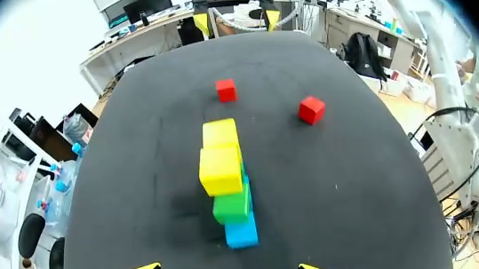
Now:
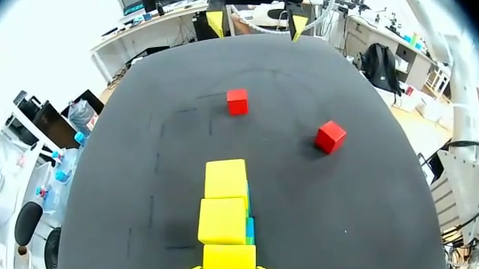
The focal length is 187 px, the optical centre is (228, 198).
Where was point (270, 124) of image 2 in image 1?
[257, 106]
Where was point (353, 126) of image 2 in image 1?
[332, 99]
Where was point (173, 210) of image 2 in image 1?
[176, 186]
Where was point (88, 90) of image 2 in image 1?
[81, 104]
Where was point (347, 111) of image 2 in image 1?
[327, 89]
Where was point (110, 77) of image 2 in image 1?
[101, 90]
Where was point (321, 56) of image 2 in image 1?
[300, 46]
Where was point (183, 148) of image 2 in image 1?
[181, 134]
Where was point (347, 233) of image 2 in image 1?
[339, 189]
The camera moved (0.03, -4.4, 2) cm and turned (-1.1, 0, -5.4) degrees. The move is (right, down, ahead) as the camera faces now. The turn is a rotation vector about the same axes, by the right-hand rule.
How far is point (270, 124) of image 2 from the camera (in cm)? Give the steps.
In image 1: (257, 106)
Lens distortion: too large to triangulate
Depth ≈ 26.5 cm
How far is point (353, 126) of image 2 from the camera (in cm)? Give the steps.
In image 1: (332, 99)
Lens distortion: too large to triangulate
Depth ≈ 24.9 cm
